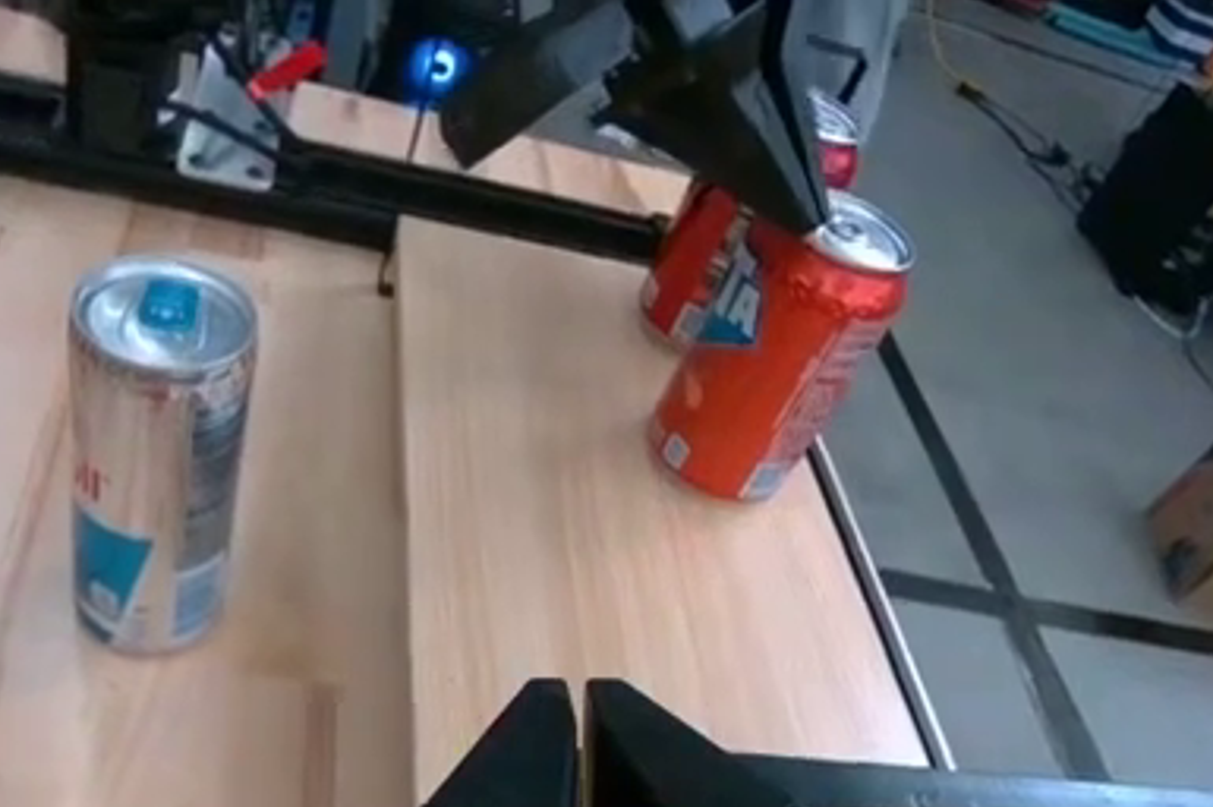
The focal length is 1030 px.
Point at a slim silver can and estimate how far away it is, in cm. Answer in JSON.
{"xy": [165, 323], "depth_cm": 28.9}
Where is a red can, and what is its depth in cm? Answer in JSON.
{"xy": [808, 301], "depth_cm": 37.6}
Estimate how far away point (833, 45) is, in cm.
46.9
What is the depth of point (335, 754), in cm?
36.5
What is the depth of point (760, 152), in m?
0.319
